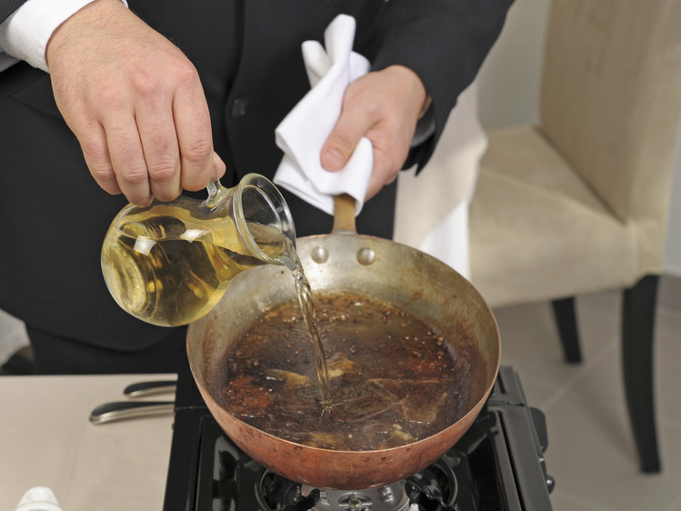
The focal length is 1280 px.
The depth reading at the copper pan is 111.7 centimeters.
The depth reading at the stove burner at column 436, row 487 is 99.1 centimeters.
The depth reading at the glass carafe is 97.8 centimeters.
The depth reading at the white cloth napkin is 123.3 centimeters.
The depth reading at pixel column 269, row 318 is 109.2 centimeters.
